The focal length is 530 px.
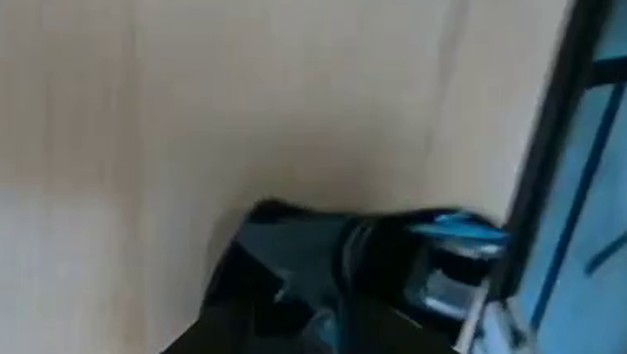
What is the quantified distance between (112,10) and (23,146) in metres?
0.033

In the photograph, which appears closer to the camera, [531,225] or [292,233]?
[292,233]

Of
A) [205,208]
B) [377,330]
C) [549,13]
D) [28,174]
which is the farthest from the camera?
[549,13]

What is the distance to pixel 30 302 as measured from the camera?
117 millimetres

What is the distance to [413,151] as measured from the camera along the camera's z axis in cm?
16.6

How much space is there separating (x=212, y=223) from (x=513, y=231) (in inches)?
4.96

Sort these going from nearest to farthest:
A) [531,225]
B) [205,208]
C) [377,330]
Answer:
[377,330]
[205,208]
[531,225]

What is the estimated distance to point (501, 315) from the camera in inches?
8.59

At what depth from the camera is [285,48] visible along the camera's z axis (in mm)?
131

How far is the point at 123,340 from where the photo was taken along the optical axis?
0.442 feet

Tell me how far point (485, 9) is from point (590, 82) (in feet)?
0.206

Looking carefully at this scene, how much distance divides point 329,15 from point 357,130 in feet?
0.107

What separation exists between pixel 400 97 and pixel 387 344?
91 mm

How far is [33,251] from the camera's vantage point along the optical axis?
0.114 metres

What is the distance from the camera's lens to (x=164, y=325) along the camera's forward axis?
14.0cm

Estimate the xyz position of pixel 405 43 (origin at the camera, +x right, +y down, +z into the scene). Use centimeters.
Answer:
(2.4, -3.5, 14.9)

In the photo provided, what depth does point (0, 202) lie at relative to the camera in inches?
4.20

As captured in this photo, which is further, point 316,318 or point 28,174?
point 316,318

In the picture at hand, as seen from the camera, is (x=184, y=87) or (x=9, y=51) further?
(x=184, y=87)

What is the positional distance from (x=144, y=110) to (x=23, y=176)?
30 millimetres

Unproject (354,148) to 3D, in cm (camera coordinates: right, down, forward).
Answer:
(1.1, -0.8, 15.3)

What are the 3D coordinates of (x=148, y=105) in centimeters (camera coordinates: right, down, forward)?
(-3.7, -1.6, 11.7)

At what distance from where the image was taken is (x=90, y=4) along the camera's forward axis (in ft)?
0.341
